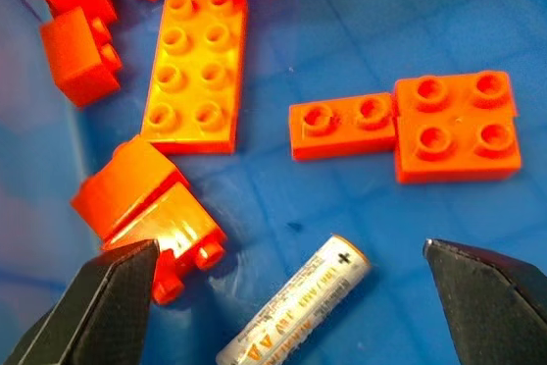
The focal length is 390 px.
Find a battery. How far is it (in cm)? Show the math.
Position in the image: (294, 314)
Opposite edges: (274, 296), (311, 331)
Size in the image = √((311 − 274)² + (331 − 296)²) = 51 px
Actual size ≈ 1.4 cm
Distance from the camera = focal length × actual size / size in the image = 390 × 1.4 / 51 = 10.7 cm
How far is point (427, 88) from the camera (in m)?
0.120
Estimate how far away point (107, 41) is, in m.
0.149
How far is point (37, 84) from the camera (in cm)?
13.6
